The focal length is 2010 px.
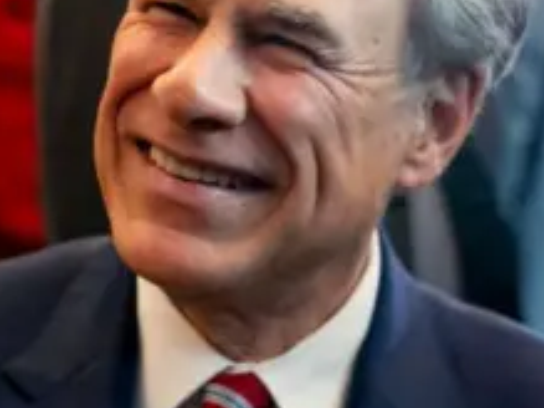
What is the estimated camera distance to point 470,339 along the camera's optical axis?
1.55 metres

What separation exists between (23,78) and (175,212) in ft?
3.30

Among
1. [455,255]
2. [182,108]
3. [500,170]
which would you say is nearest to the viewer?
[182,108]

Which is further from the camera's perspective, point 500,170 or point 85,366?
point 500,170

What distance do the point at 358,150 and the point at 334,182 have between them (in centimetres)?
4

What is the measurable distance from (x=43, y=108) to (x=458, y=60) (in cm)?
61

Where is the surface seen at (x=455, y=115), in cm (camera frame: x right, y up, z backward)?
(14, 7, -154)

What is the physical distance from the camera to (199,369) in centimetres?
146

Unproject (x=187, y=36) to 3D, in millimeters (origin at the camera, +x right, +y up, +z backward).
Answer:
(-59, 118, -1417)

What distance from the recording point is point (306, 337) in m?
1.49

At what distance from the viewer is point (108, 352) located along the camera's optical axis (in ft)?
4.83

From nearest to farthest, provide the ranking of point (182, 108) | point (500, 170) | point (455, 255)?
point (182, 108) < point (455, 255) < point (500, 170)

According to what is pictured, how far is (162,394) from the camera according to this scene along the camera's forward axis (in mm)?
1455

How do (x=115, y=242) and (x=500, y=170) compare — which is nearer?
(x=115, y=242)

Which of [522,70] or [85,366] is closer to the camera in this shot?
[85,366]

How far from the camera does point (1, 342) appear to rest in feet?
4.88

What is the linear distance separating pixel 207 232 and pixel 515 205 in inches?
80.4

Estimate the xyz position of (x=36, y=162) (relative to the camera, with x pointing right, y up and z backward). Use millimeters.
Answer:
(-276, 48, -2358)

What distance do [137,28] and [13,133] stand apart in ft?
3.10

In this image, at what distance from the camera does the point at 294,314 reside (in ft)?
4.86

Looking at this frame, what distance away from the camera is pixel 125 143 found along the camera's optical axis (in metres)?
1.42

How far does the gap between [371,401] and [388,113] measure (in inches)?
8.3

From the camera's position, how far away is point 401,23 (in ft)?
4.74
